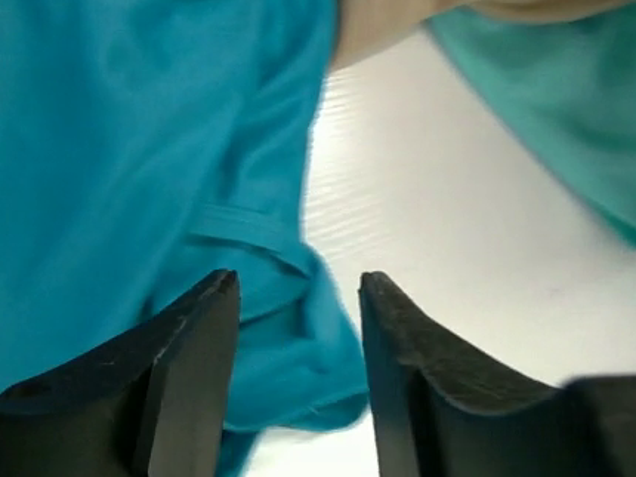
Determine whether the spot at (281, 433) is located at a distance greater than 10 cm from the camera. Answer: Yes
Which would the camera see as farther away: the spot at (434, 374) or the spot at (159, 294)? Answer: The spot at (159, 294)
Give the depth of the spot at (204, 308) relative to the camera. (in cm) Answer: 11.6 cm
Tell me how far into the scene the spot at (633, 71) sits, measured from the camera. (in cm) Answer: 33.6 cm
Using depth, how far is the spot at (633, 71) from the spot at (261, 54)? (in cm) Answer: 23.1 cm
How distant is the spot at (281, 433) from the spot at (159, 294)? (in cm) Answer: 8.6 cm
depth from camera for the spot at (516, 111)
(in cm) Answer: 30.7 cm
